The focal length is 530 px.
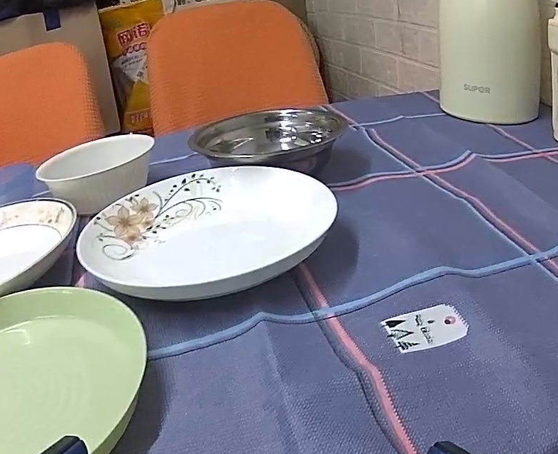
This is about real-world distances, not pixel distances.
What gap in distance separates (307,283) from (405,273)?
0.062 meters

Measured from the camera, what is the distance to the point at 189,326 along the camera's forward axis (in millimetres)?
295

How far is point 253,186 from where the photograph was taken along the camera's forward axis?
0.424 m

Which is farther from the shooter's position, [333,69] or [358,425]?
[333,69]

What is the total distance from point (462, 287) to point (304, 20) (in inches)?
54.97

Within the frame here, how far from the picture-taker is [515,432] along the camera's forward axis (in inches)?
7.90

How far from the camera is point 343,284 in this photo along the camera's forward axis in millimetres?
318

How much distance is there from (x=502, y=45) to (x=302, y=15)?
107.6 centimetres

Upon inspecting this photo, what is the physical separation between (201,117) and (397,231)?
788mm

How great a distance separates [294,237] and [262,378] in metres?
0.131

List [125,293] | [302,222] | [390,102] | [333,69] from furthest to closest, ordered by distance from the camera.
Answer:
[333,69] → [390,102] → [302,222] → [125,293]

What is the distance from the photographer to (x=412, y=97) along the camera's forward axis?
2.360 feet

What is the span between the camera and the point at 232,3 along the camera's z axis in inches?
42.82

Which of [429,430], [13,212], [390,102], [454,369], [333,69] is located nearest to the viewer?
[429,430]

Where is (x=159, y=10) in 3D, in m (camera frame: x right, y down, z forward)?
(-0.330, -0.626, 1.397)

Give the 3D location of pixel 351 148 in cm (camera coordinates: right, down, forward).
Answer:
(7.4, -8.1, 53.8)

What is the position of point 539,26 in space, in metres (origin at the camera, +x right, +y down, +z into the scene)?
(0.308, -0.251, 0.551)

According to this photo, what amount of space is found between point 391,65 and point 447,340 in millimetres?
929

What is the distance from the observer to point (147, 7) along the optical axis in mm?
1380

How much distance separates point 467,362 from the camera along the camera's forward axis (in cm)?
24.2

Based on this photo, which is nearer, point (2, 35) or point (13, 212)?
point (13, 212)

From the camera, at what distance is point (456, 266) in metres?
0.322

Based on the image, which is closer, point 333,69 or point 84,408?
point 84,408
